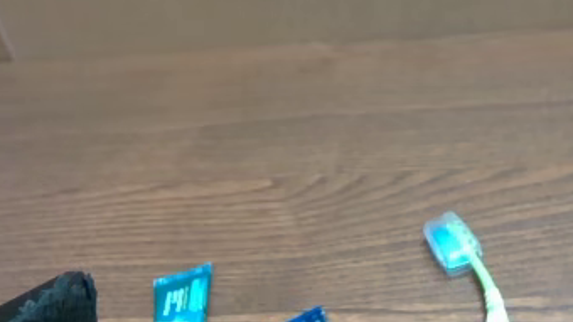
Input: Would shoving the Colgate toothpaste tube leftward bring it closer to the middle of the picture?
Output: no
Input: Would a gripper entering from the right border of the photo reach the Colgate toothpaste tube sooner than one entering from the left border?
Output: no
